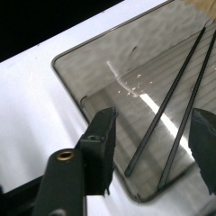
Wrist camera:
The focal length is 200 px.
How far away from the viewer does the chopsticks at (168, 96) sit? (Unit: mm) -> approx. 234 millimetres
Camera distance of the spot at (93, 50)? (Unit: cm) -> approx. 21.5 centimetres
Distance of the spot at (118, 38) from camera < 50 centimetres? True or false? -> true
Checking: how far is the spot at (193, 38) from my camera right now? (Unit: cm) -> approx. 27.3 centimetres
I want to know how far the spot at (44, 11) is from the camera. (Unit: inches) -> approx. 14.9 inches
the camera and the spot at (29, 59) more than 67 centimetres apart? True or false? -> false
